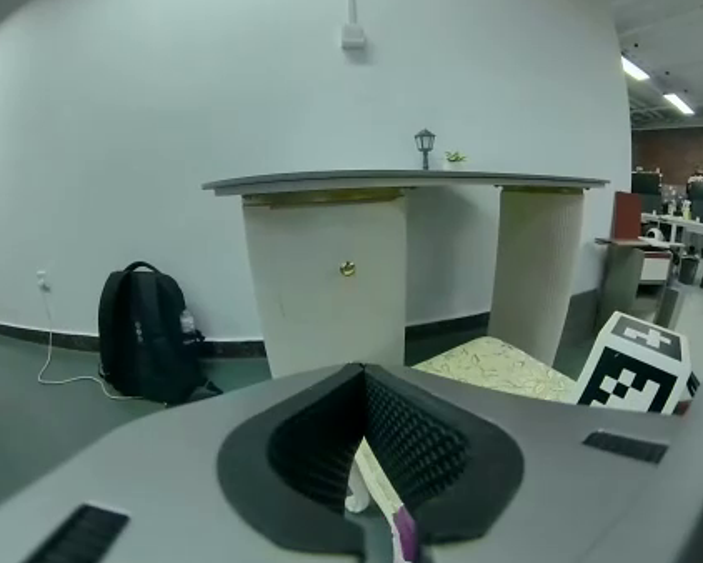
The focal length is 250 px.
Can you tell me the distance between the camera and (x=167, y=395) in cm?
82.0

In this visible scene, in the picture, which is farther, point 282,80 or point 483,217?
point 483,217

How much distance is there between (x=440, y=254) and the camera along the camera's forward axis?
3.422 feet

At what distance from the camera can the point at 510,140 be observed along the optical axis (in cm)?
88.3

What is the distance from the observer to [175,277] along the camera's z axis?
0.951m

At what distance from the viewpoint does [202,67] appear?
0.670 meters

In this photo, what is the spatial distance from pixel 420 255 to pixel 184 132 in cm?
107.3

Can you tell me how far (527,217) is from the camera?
0.647m

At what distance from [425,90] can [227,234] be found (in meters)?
0.966

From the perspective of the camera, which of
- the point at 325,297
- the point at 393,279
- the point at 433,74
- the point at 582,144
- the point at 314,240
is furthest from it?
the point at 582,144

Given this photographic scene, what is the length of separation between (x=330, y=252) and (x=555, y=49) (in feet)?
5.177

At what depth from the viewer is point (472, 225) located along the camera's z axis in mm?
1013

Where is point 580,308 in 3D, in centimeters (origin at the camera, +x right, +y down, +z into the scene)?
(145.4, 23.3, 127.9)

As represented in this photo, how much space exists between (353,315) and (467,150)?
858mm

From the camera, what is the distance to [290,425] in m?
0.073

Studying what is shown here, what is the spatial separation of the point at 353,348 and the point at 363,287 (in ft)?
0.459

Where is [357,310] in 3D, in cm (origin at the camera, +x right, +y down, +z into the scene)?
(1.1, 5.7, 49.5)

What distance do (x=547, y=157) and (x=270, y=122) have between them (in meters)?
1.268

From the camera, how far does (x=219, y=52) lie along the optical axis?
0.656m

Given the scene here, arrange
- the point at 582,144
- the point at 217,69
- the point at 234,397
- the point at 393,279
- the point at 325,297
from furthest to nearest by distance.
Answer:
the point at 582,144 → the point at 217,69 → the point at 393,279 → the point at 325,297 → the point at 234,397

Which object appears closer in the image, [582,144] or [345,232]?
[345,232]

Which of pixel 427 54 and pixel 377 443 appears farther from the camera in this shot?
pixel 427 54

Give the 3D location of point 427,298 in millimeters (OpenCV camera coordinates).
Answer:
(339, 84, 1114)
